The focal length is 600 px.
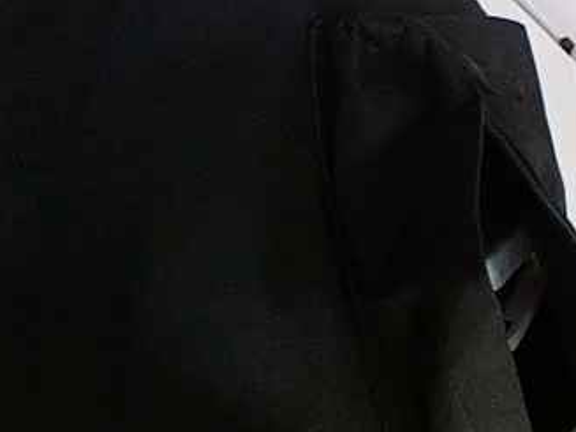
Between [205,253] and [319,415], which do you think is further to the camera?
[319,415]

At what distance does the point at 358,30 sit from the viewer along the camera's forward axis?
0.205m

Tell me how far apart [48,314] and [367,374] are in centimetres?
11.7

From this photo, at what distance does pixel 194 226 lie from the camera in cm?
16.5

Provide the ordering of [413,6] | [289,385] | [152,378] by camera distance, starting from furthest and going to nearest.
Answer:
[413,6], [289,385], [152,378]

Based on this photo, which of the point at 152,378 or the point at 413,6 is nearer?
the point at 152,378

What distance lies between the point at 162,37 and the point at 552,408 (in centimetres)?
21.1

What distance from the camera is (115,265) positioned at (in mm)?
146

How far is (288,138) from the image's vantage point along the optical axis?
194mm

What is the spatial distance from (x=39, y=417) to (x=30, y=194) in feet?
0.172

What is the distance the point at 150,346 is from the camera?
150 mm

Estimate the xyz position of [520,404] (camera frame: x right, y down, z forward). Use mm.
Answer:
(85, 68, 200)

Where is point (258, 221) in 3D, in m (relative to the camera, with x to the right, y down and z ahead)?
(-0.009, 0.002, 0.182)

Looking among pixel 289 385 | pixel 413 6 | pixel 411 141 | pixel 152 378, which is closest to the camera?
pixel 152 378

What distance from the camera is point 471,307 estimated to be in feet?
0.623

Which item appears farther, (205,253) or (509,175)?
(509,175)

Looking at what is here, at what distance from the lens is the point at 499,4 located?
0.656 meters

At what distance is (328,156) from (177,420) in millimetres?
102

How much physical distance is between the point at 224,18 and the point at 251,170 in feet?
0.156

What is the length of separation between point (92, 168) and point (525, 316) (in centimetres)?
21.1

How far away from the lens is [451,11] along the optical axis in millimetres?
284

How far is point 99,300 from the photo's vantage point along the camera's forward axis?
142 millimetres

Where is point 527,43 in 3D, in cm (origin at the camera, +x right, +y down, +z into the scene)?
(13.9, -9.6, 31.7)
